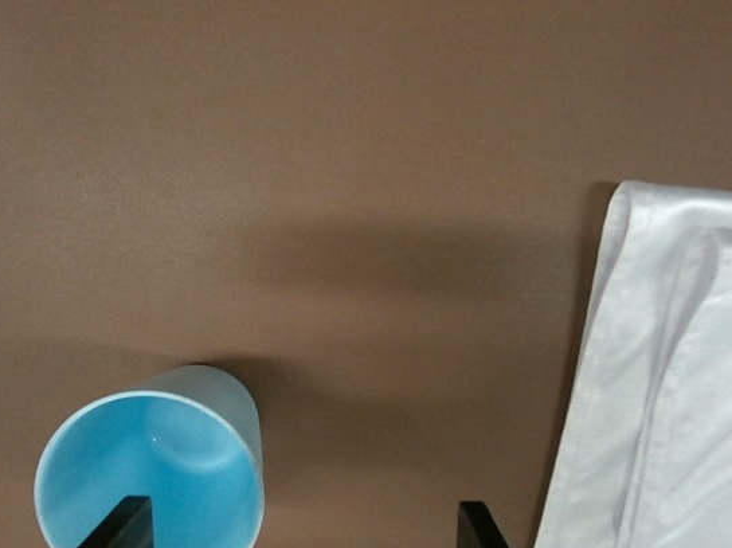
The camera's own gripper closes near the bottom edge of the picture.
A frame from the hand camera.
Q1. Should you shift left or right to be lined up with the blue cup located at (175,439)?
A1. left

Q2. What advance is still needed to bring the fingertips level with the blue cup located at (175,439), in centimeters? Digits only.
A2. 9.1

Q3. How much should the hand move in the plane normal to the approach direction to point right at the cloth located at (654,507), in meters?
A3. 0.177 right / 0.042 down

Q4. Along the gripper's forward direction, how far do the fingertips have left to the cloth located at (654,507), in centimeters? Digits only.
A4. 10.5

